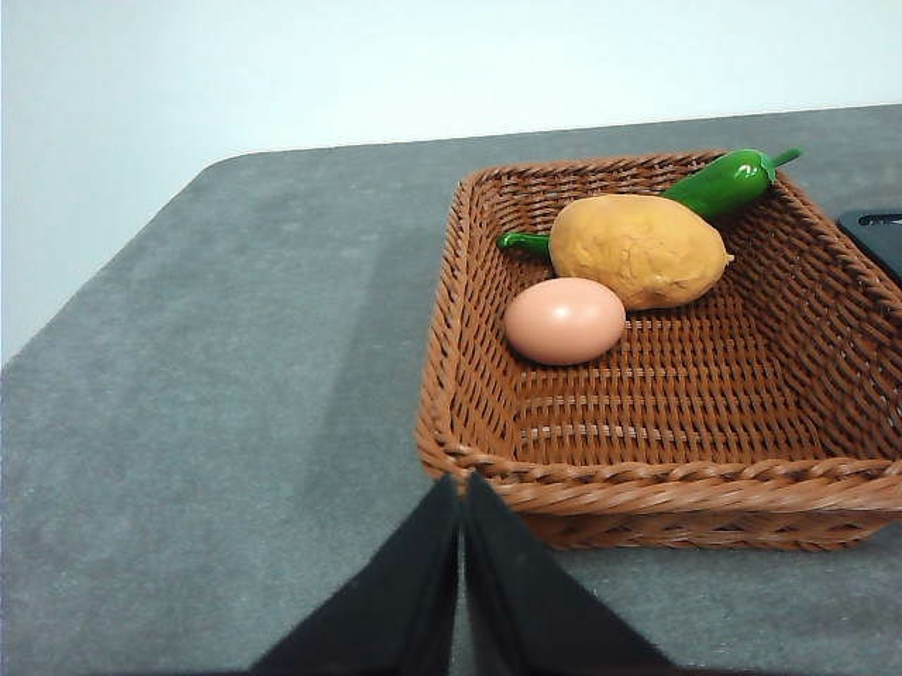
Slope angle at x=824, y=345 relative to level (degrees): 64
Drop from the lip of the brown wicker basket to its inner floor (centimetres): 5.2
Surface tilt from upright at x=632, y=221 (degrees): 69
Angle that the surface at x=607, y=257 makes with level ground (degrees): 66
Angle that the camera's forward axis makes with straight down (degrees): 57
